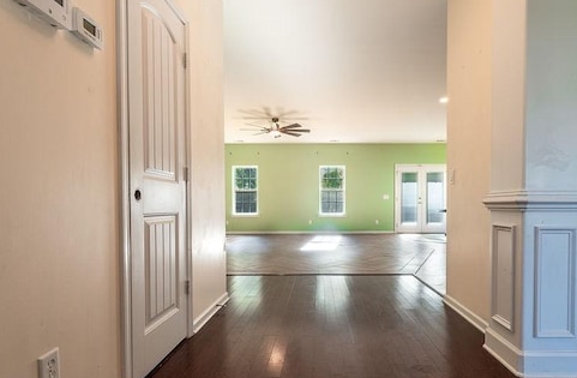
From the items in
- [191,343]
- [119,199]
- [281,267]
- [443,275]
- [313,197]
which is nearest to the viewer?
[119,199]

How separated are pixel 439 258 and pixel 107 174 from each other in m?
5.17

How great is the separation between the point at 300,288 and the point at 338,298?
509mm

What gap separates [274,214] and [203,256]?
7390 mm

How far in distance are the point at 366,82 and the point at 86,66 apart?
13.9ft

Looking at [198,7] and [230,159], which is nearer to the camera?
[198,7]

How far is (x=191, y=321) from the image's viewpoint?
236cm

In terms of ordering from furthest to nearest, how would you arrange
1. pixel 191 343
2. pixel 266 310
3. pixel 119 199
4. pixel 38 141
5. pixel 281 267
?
pixel 281 267 → pixel 266 310 → pixel 191 343 → pixel 119 199 → pixel 38 141

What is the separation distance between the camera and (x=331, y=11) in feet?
10.3

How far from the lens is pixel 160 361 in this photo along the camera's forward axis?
6.44 ft

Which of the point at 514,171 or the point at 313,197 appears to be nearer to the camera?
the point at 514,171

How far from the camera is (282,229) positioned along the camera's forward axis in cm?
998

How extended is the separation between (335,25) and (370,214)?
280 inches

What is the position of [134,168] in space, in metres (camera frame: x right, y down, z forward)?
(-0.72, -0.10, 1.70)

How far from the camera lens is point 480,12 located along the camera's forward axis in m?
2.28

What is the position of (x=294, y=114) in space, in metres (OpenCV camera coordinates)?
(0.14, -1.50, 6.96)

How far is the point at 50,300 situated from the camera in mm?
1226

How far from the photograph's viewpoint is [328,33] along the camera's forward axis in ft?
11.6

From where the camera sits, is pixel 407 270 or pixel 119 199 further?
pixel 407 270

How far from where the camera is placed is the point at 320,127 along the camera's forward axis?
802 centimetres

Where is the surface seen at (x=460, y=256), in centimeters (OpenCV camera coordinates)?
(139, 54, 270)

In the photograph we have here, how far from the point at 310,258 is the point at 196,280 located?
3257 mm

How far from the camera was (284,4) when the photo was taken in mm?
3079
